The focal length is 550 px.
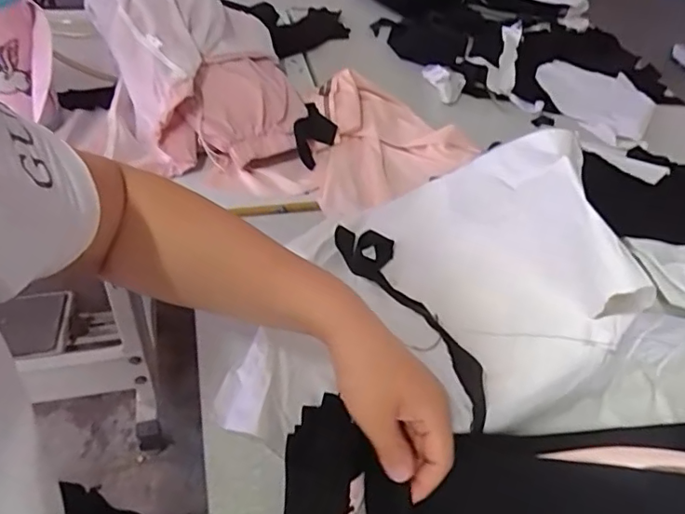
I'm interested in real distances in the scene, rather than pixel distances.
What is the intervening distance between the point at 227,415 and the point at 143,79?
0.398m

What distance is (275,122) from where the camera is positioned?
2.226ft

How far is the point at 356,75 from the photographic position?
77.2 cm

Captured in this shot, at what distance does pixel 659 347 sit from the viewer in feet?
1.607

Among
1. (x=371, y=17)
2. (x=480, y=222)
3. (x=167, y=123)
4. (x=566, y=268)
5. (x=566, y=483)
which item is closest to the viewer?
(x=566, y=483)

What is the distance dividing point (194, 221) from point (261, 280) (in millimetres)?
71

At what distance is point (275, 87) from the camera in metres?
0.714

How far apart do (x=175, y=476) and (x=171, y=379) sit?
264 millimetres

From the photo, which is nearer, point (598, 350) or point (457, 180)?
point (598, 350)

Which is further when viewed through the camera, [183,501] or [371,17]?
[183,501]

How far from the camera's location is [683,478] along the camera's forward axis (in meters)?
0.412

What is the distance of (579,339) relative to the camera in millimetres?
446

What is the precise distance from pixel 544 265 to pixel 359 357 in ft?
0.636

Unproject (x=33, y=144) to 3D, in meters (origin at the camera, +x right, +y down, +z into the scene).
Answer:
(-0.172, -0.062, 0.307)

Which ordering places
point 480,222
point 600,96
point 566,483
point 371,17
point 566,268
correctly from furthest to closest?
1. point 371,17
2. point 600,96
3. point 480,222
4. point 566,268
5. point 566,483

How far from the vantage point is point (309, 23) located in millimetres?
1011

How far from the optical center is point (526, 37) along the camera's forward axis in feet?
3.007

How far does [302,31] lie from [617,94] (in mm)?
543

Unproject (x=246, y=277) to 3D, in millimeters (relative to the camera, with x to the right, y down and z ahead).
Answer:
(-72, 15, 411)

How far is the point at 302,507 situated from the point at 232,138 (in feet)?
1.379

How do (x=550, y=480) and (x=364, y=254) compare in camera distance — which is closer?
(x=550, y=480)

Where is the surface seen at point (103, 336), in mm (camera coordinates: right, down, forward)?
(-598, 199, 1384)

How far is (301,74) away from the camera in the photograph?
85.1 centimetres
